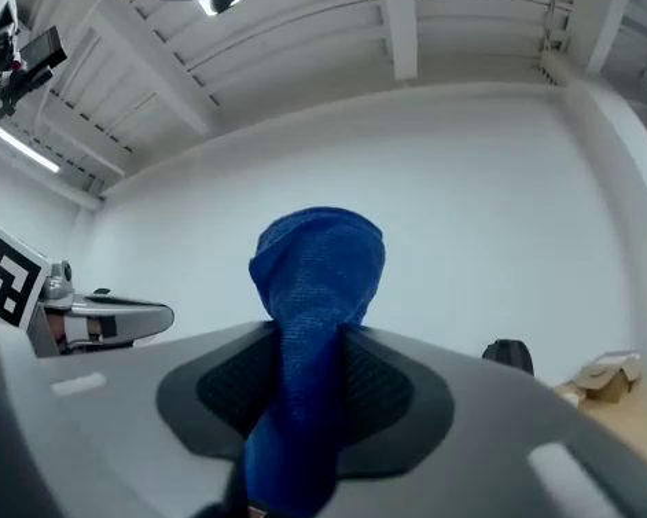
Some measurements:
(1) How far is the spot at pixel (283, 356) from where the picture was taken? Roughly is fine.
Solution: 4 inches
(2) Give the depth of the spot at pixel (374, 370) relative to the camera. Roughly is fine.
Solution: 3 inches
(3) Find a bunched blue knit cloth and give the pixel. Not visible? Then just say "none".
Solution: (316, 269)
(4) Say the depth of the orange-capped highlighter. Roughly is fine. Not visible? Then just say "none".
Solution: none
